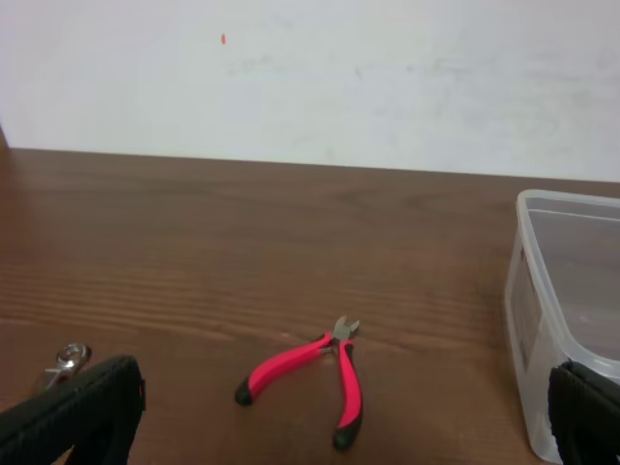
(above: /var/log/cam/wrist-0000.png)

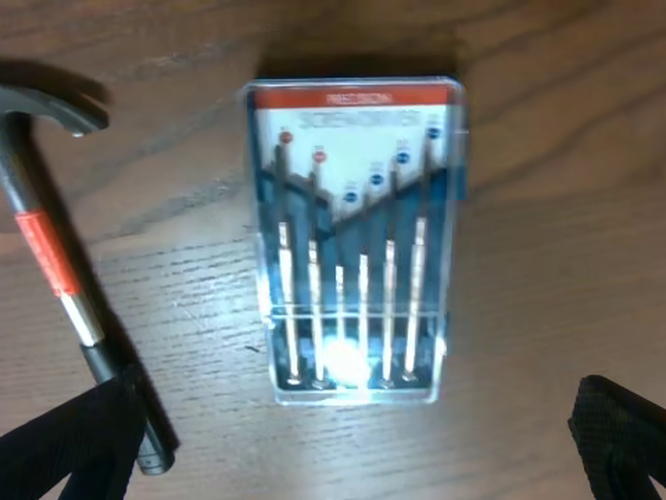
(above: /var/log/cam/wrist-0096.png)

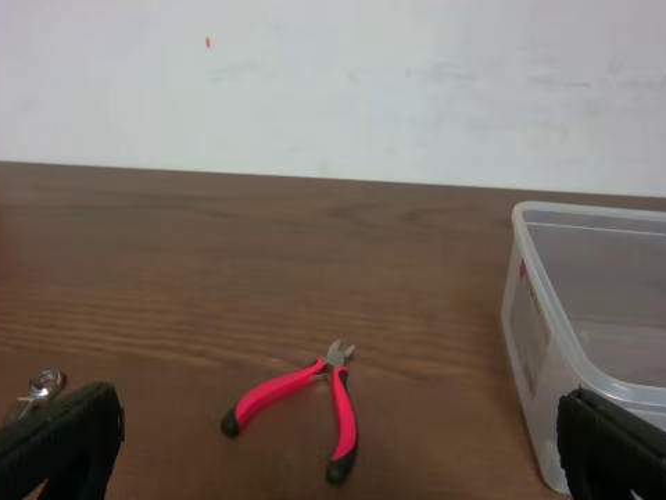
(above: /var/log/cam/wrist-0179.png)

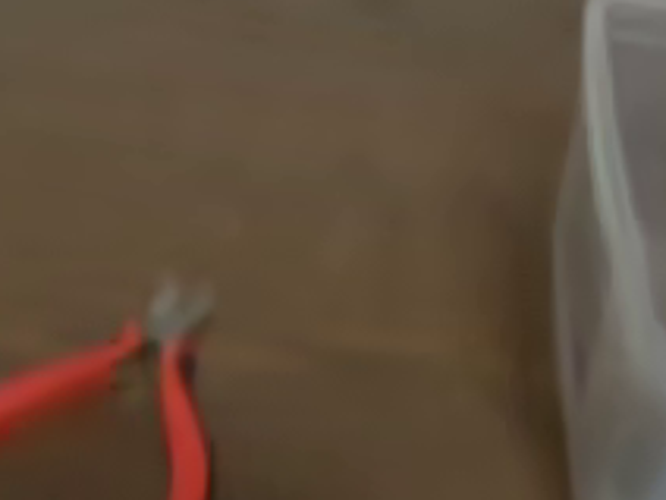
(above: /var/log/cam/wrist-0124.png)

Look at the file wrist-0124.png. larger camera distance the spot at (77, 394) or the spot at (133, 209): the spot at (133, 209)
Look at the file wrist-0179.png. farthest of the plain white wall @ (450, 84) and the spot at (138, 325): the plain white wall @ (450, 84)
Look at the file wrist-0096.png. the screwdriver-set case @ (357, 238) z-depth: 0.168 metres
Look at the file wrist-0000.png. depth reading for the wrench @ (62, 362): 0.311 metres
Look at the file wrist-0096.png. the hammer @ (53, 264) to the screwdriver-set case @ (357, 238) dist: 0.113 metres
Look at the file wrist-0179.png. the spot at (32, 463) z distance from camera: 0.070 metres
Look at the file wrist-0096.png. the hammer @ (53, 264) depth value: 0.171 metres
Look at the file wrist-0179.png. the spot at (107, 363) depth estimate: 0.322 metres
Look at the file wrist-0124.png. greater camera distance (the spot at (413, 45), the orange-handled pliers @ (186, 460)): the spot at (413, 45)
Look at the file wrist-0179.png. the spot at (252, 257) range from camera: 0.444 metres
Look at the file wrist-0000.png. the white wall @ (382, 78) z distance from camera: 0.529 metres
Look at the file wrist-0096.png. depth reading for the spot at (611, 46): 0.142 metres
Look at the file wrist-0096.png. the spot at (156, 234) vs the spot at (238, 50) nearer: the spot at (238, 50)
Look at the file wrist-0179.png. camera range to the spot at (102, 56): 0.551 metres
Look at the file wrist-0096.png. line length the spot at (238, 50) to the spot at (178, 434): 0.180 metres
